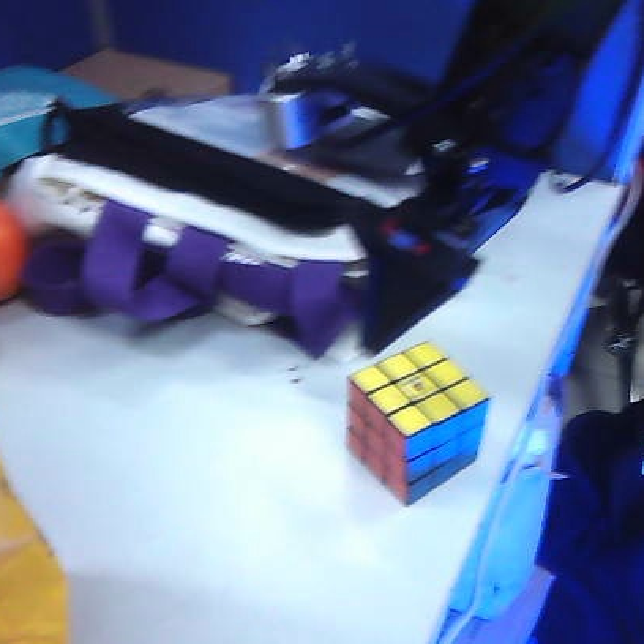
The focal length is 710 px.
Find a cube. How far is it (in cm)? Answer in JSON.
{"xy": [419, 411], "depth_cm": 38.0}
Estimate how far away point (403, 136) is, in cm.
32.4
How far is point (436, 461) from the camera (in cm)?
39.8
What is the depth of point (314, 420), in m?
0.453
